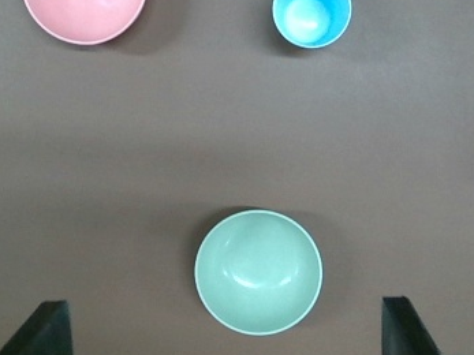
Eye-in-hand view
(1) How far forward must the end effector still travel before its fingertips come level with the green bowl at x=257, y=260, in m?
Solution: 0.417 metres
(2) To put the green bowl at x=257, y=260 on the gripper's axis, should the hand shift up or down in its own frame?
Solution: down
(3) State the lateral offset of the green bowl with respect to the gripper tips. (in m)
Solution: right 0.009 metres
